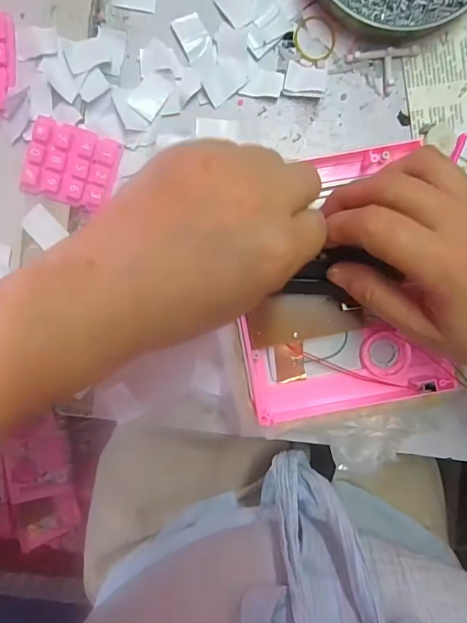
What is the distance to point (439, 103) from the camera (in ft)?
1.010

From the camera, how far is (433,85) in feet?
1.007

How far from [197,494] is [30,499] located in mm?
699

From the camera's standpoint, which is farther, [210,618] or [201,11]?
[201,11]

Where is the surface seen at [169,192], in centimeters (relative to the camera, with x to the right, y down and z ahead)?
(-2.5, -4.6, 16.5)

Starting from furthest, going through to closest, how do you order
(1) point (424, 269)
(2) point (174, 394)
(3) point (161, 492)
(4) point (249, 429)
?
1. (3) point (161, 492)
2. (2) point (174, 394)
3. (4) point (249, 429)
4. (1) point (424, 269)

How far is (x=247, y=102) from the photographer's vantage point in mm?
305

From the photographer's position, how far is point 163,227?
0.539ft

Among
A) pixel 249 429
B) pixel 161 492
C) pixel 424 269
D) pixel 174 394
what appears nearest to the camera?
pixel 424 269

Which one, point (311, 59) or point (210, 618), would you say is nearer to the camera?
point (210, 618)

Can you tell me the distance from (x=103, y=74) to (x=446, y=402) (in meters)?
0.339

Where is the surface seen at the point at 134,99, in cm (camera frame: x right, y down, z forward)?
(-6.8, -14.6, 29.3)

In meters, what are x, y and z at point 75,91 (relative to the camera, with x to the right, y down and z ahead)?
(-0.106, -0.148, 0.286)

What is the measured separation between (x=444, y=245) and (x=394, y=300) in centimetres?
4.0

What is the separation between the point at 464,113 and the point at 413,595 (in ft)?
1.029

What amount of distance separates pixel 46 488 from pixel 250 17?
3.073 ft

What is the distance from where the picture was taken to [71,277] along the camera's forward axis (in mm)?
167

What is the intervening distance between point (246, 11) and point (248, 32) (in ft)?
0.045

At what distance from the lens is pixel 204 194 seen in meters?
0.159

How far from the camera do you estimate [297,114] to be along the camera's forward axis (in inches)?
12.09

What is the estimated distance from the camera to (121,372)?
31.1 centimetres

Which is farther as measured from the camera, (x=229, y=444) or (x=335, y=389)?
(x=229, y=444)

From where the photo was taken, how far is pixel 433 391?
0.908ft
